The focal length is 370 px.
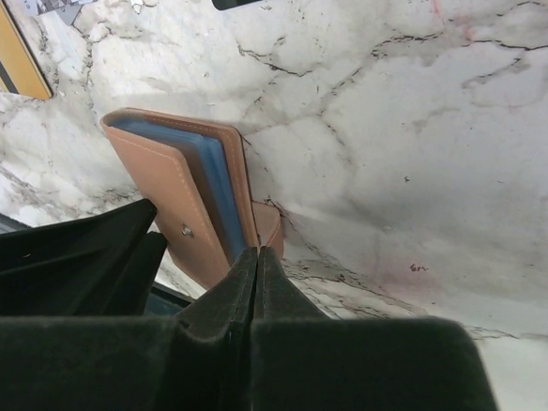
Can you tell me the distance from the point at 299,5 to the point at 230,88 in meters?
0.05

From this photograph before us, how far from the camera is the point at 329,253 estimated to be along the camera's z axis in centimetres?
17.7

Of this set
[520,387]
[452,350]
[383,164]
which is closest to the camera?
[452,350]

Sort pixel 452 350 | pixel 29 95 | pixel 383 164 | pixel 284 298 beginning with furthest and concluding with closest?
pixel 29 95
pixel 383 164
pixel 284 298
pixel 452 350

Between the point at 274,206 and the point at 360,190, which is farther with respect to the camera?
the point at 274,206

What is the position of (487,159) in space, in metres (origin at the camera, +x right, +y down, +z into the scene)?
(0.065, -0.014, 0.111)

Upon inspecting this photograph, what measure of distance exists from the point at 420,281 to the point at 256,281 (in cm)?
8.7

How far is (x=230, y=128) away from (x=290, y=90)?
0.120 feet

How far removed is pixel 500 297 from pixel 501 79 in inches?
3.39

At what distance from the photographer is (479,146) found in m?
0.11

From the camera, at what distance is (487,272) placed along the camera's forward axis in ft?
0.45

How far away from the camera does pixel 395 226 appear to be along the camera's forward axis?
0.479ft

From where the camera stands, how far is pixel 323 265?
0.19m

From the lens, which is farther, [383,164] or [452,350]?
[383,164]

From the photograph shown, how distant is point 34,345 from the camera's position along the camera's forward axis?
0.107 ft

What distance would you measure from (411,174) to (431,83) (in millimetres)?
33

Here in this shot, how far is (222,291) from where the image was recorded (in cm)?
9.6

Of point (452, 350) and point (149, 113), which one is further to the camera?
point (149, 113)

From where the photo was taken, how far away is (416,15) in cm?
9.8

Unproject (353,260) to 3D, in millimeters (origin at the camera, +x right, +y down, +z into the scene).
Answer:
(37, 26, 172)

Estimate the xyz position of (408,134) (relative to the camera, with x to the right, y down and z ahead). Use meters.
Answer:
(0.044, -0.023, 0.119)

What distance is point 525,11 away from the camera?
8.6 cm
